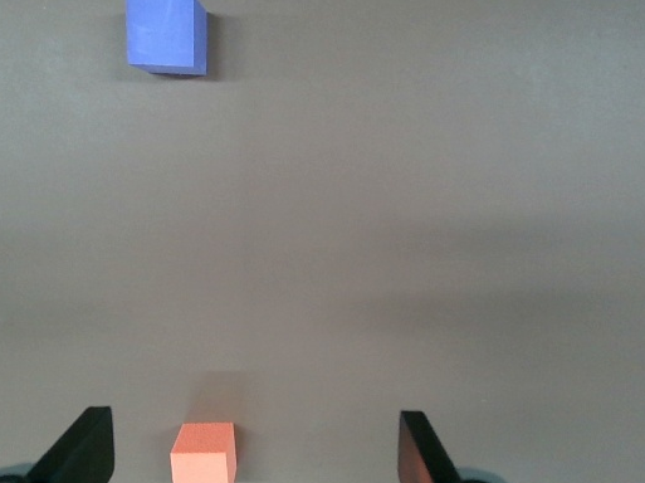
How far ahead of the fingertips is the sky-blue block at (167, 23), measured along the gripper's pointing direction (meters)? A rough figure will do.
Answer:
0.28
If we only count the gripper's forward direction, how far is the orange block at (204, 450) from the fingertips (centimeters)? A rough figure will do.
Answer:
34
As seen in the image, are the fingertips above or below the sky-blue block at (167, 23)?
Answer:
below
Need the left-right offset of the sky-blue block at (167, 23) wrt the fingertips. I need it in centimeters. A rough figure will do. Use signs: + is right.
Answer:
-9
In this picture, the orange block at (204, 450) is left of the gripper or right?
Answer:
left
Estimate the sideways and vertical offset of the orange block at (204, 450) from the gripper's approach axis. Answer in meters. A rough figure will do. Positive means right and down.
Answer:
[-0.08, 0.21]
